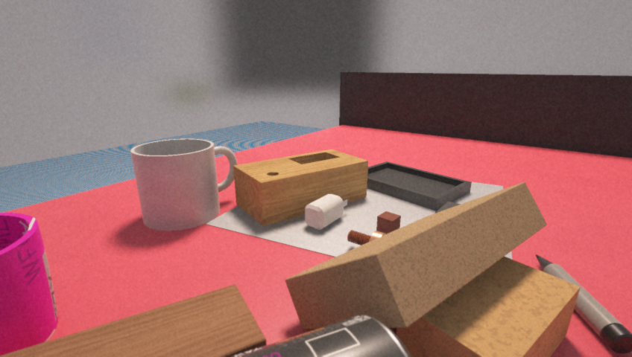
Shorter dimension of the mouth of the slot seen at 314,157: 0.034 m
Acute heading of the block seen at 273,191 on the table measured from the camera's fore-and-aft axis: 55 degrees
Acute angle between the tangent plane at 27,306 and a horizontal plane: 87 degrees
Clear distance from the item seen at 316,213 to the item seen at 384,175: 0.082 m
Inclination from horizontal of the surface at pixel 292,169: 0 degrees
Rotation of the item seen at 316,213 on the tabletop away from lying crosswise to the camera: 54 degrees
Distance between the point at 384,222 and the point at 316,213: 0.071 m
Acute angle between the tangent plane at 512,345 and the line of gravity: 90 degrees
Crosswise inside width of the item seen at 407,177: 0.080 m
